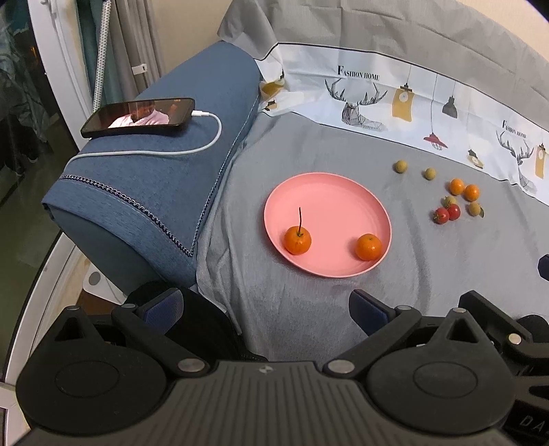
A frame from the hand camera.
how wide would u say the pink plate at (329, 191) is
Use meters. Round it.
Close to 0.20 m.
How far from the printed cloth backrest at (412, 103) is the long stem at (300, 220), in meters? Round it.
Best guess: 0.56 m.
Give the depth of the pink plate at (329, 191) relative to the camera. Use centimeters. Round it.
Depth: 43 cm.
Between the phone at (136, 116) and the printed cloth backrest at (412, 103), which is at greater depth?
I think the printed cloth backrest.
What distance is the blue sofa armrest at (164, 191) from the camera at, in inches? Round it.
Depth: 11 in.
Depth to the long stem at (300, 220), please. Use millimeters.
393 mm, roughly.
